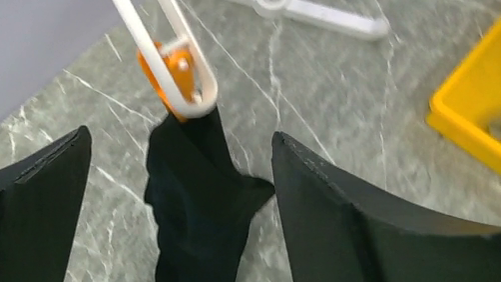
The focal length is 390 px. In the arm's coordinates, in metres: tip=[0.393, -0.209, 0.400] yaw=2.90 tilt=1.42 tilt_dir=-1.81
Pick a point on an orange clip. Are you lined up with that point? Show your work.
Orange clip: pixel (179, 62)
Spot straight below the gripper: (214, 268)
Offset right in the picture ≈ 0.000 m
Offset up in the picture ≈ 0.031 m
Picture right, in the arm's axes = (cos(yaw), sin(yaw)) = (cos(2.90), sin(2.90)) = (-0.971, 0.239)
Picture up, in the arm's axes = (-sin(yaw), cos(yaw)) = (-0.239, -0.971)
Move = offset right × picture right + offset up × picture up = 0.000 × (-0.971, 0.239) + 0.031 × (-0.239, -0.971) = (-0.007, -0.030) m
Goal = tip + move = (0.393, -0.209) + (-0.007, -0.030) = (0.386, -0.239) m
Length of the move = √((-0.007)² + (-0.030)²) = 0.031 m
Lined up (within 0.02 m)? 0.031 ≥ 0.02, so no
